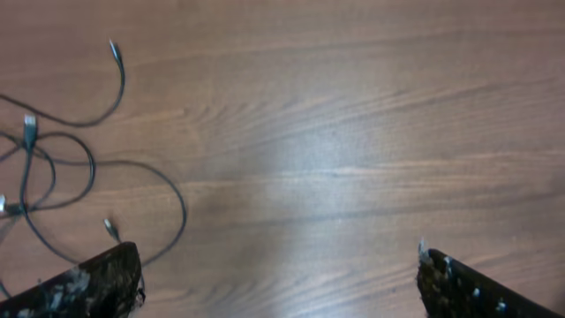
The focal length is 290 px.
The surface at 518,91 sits 489 mm from the camera.
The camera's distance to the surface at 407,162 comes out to 471 mm.
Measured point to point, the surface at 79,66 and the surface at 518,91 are 745 mm apart.
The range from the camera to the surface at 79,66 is 472 mm.
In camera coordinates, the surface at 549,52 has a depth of 498 mm.
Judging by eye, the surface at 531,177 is 474 mm from the camera.
